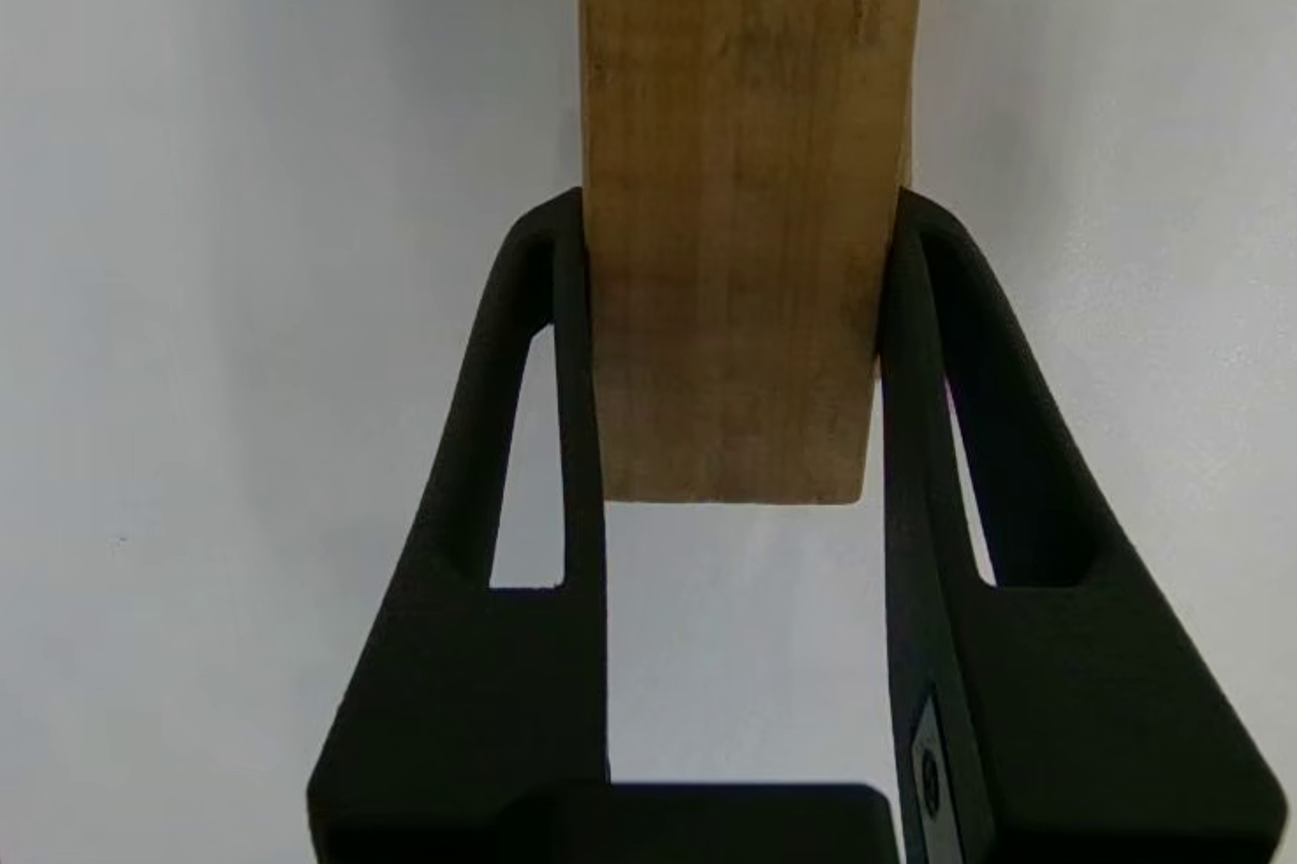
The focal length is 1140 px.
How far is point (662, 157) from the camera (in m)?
0.119
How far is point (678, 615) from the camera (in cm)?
22.9
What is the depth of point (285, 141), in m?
0.198
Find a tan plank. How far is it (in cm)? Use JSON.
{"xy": [748, 9], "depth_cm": 11.2}
